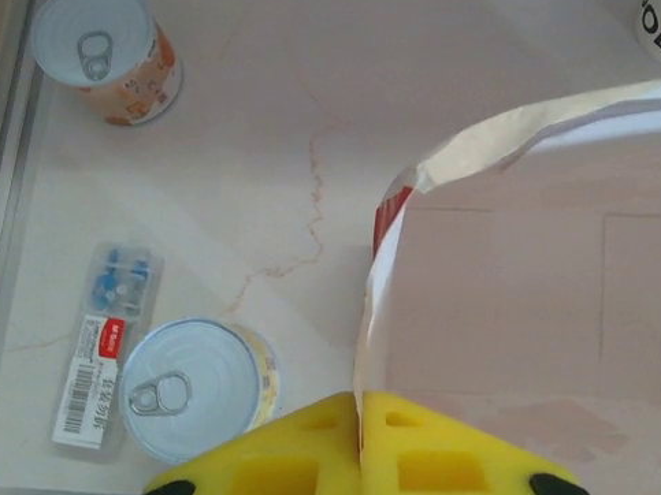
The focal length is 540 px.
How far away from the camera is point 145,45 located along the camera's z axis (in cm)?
32.7

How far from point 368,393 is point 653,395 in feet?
1.033

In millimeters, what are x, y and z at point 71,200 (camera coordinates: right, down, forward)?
(-178, -33, 376)

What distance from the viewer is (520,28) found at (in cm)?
37.4

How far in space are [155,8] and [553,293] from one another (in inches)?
13.78

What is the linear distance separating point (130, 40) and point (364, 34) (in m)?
0.159

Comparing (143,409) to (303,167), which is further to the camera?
(303,167)

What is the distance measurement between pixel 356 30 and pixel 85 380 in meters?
0.297

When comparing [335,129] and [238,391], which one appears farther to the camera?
[335,129]

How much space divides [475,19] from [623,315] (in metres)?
0.228

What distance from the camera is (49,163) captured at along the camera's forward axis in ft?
1.254

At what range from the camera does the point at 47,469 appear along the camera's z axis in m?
0.344

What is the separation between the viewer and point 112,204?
0.373 m

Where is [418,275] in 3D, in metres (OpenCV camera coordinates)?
(0.057, 0.018, 0.350)

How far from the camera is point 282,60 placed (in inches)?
15.09

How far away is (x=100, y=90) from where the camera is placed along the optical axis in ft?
1.088

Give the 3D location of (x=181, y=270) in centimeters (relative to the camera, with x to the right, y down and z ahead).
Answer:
(-9.8, 1.5, 36.1)

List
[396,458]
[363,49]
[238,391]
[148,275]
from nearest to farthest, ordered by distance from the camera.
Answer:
[396,458], [238,391], [148,275], [363,49]

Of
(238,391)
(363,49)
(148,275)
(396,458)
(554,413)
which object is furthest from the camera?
(363,49)

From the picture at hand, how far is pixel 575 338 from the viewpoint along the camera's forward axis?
0.337m

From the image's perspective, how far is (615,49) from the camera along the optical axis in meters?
0.366

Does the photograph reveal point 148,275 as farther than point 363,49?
No

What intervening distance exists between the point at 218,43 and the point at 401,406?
14.29 inches
